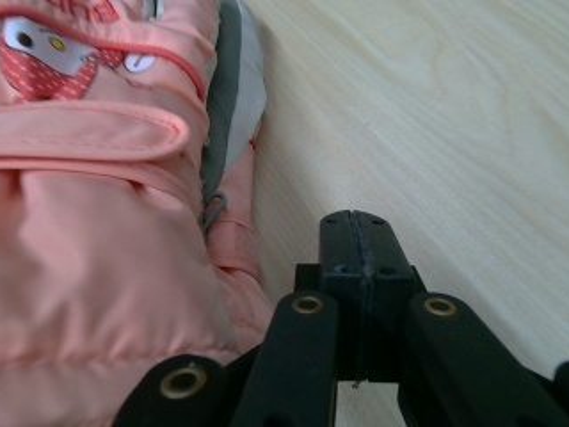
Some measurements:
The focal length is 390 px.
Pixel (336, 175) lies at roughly 16.1 cm from the camera.
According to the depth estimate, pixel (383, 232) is 9.2 cm from the camera.
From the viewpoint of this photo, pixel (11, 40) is 15.5 cm away.
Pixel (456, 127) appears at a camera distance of 15.6 cm.
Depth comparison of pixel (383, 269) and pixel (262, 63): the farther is pixel (262, 63).
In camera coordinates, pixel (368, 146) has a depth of 16.2 cm.
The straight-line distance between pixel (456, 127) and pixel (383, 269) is 10.6 cm.
